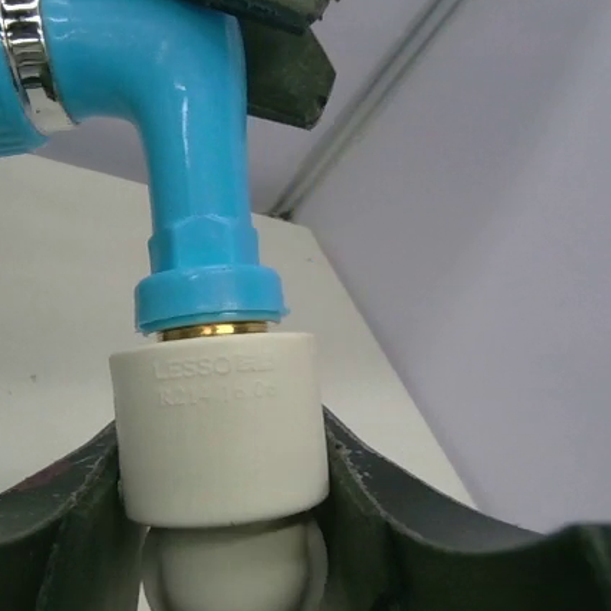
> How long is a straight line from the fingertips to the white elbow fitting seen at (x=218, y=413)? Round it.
around 2 inches
